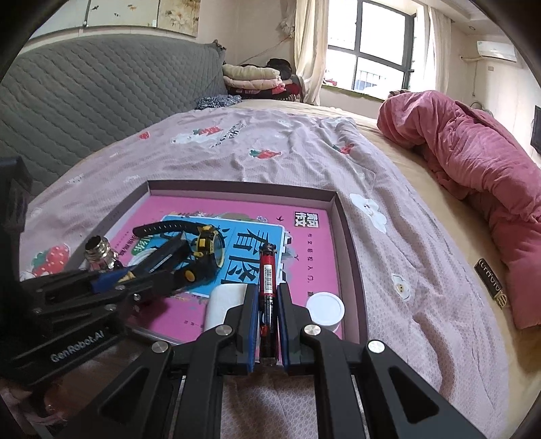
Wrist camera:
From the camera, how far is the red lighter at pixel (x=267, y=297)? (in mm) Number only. 115
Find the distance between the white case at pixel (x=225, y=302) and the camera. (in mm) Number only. 152
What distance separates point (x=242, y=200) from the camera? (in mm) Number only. 298
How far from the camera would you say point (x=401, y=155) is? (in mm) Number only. 621
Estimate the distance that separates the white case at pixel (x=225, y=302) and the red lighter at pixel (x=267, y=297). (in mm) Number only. 52
